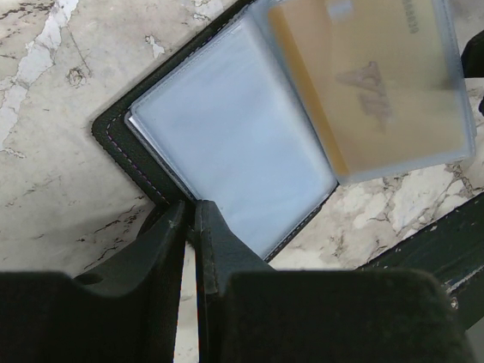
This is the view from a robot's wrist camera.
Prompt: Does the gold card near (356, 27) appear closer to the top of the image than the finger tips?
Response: Yes.

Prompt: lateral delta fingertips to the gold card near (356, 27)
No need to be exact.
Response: I'd say 6 centimeters right.

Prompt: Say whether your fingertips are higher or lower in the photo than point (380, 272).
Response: In the photo, the fingertips appear higher than point (380, 272).

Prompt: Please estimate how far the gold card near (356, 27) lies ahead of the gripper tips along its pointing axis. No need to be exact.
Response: Approximately 5 centimeters.

